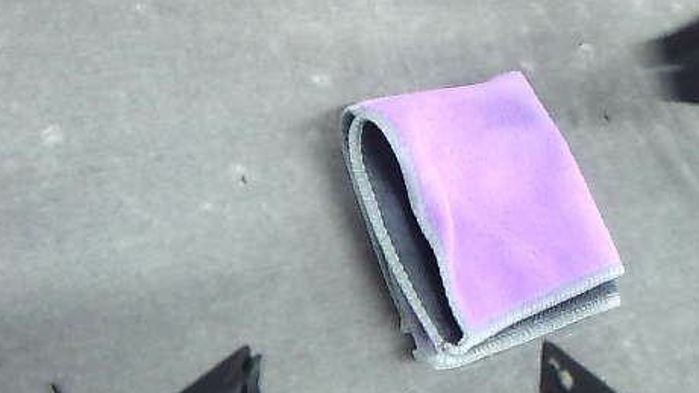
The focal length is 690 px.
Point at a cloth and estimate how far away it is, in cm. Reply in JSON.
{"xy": [492, 211], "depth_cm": 34.0}
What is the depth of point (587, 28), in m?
0.435
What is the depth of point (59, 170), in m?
0.292
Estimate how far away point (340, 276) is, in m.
0.315
